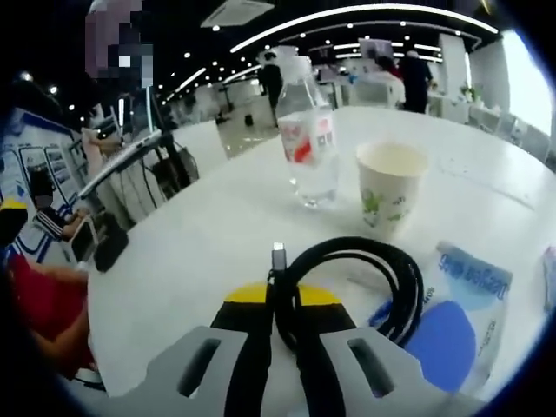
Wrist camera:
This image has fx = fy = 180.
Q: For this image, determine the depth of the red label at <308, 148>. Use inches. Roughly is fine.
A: 7 in
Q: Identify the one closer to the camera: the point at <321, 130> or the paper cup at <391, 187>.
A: the paper cup at <391, 187>
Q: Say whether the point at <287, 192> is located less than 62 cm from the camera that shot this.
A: yes
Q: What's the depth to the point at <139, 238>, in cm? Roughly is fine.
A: 25 cm
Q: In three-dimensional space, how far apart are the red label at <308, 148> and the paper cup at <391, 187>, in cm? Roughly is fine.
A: 9 cm
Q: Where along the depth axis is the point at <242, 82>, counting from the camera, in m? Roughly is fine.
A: 4.22 m
